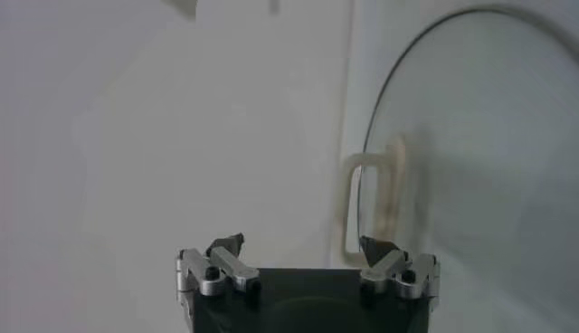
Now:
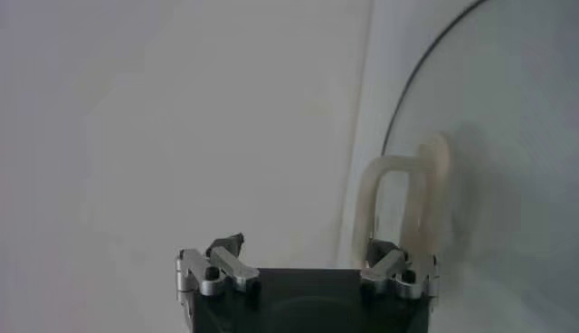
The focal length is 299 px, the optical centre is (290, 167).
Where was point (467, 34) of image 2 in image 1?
[426, 49]
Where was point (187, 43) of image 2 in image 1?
[186, 59]
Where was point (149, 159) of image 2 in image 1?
[151, 167]
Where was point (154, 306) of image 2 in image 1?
[155, 309]
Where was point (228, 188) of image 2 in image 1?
[225, 192]
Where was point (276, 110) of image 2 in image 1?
[268, 119]
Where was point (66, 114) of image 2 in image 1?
[72, 126]
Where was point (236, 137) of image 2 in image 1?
[232, 145]
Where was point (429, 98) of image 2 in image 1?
[400, 103]
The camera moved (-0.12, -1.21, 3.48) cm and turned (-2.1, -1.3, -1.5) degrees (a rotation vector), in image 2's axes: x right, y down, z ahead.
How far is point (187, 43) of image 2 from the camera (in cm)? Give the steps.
In image 1: (186, 59)
Lens distortion: small
Without the rotation = (186, 59) rotated by (2.1, 1.3, 1.5) degrees = (195, 45)
Parallax in x = 195 − 187 = 8 px, too small to triangulate
Depth by eye ≈ 40.3 cm
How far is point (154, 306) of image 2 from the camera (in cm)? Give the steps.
In image 1: (155, 309)
Lens distortion: small
Without the rotation = (155, 309) rotated by (2.1, 1.3, 1.5) degrees = (162, 291)
Parallax in y = 291 − 306 = -15 px
Pixels from centre = 291 − 167 = 124 px
Depth = (focal length × move down − pixels from centre × move ahead) ÷ parallax = (299 × (-1.21) − 124 × 3.48) ÷ (-15) = (-361.79 − 431.52) ÷ (-15) = -793.31 ÷ (-15) = 52.9 cm
